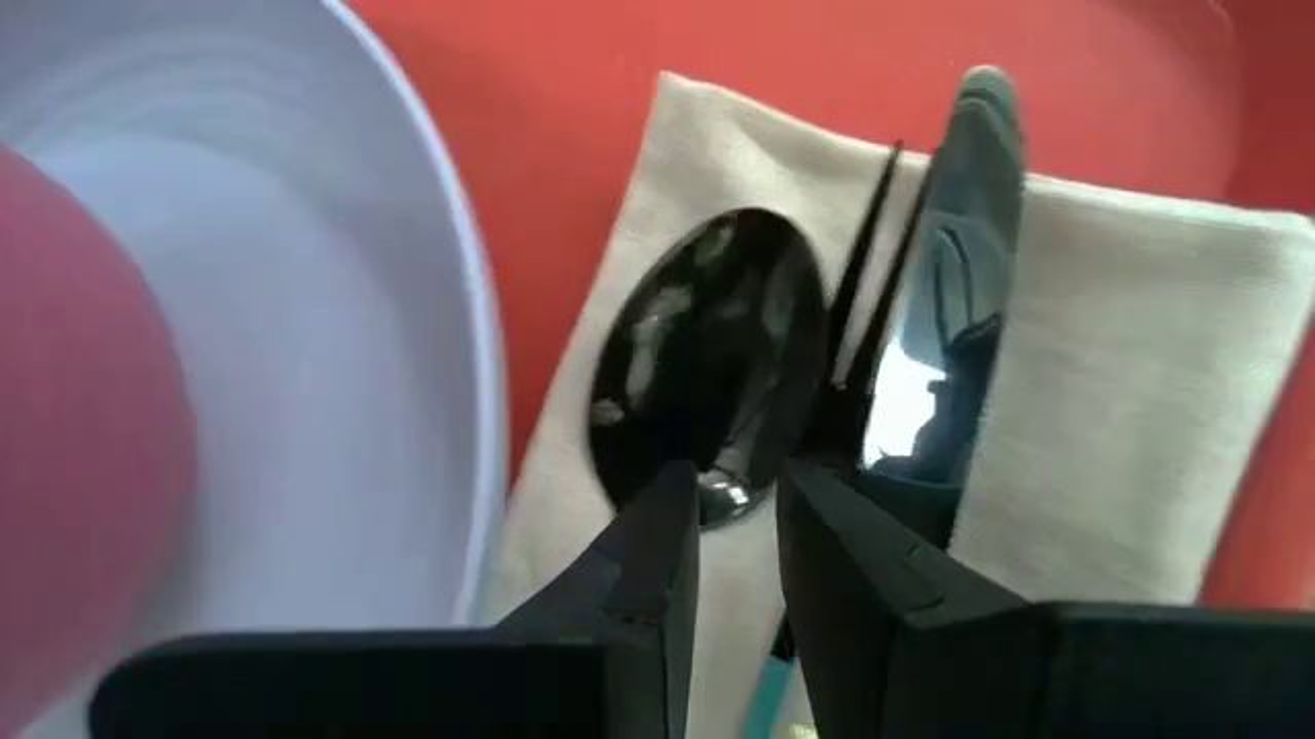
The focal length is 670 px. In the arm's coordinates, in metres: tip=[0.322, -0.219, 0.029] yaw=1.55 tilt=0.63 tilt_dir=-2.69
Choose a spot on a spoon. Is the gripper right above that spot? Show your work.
Spoon: pixel (689, 401)
Spot straight below the gripper: (748, 487)
Offset right in the image ≈ -0.010 m
Offset up in the image ≈ 0.015 m
Image right, in the arm's axes = (cos(yaw), sin(yaw)) = (cos(1.55), sin(1.55)) = (0.021, 1.000)
Image up, in the arm's axes = (-sin(yaw), cos(yaw)) = (-1.000, 0.021)
Move = offset right × image right + offset up × image up = -0.010 × (0.021, 1.000) + 0.015 × (-1.000, 0.021) = (-0.015, -0.010) m
Goal = tip + move = (0.322, -0.219) + (-0.015, -0.010) = (0.307, -0.229) m
Length of the move = √((-0.015)² + (-0.010)²) = 0.018 m
Lined up (within 0.02 m)? 0.018 < 0.02, so yes
